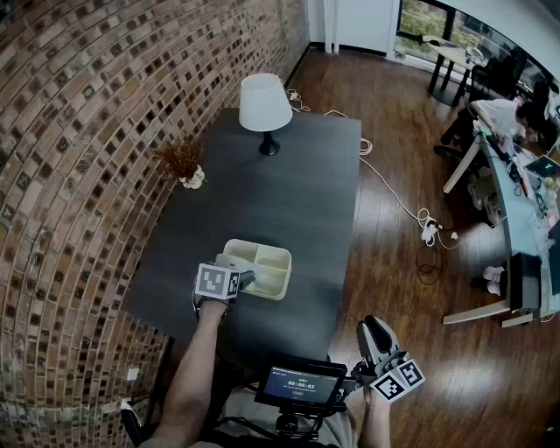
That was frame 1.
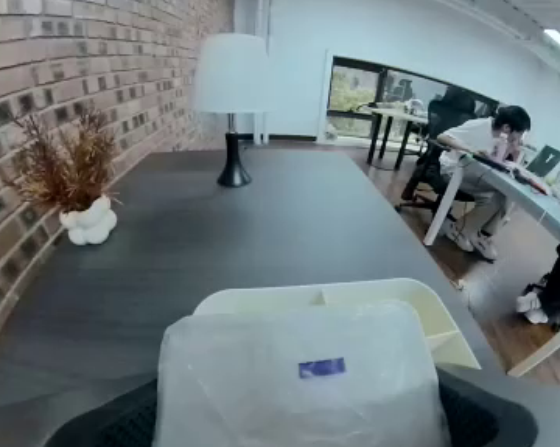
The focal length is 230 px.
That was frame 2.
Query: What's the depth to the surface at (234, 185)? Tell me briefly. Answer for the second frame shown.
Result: Close to 0.58 m.
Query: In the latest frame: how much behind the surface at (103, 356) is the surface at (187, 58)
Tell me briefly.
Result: Something like 1.01 m.
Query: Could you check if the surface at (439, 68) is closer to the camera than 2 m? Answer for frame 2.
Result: no
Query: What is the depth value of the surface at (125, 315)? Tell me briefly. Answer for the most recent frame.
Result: It's about 0.26 m away.
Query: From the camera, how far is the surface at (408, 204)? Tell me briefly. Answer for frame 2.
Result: It's 1.86 m away.
